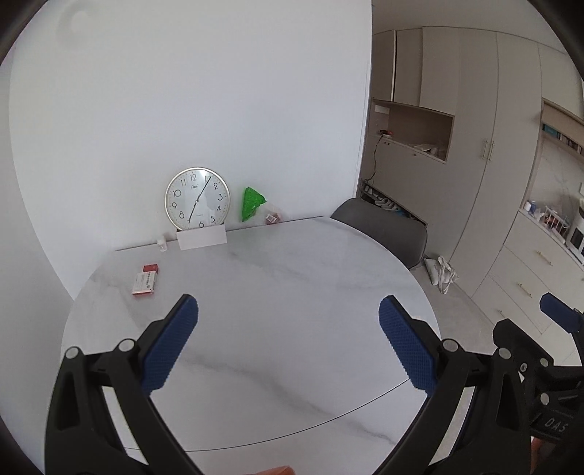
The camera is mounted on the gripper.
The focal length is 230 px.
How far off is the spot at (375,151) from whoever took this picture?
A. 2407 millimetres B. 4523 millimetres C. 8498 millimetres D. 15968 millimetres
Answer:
A
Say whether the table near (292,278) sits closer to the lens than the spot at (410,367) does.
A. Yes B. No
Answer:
B
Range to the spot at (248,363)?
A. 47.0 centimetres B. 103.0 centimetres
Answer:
A
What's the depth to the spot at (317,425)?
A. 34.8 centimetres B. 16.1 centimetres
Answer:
A
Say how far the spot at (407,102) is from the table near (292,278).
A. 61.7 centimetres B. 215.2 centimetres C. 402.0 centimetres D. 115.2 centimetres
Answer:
B
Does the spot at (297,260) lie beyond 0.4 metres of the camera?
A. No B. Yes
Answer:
B
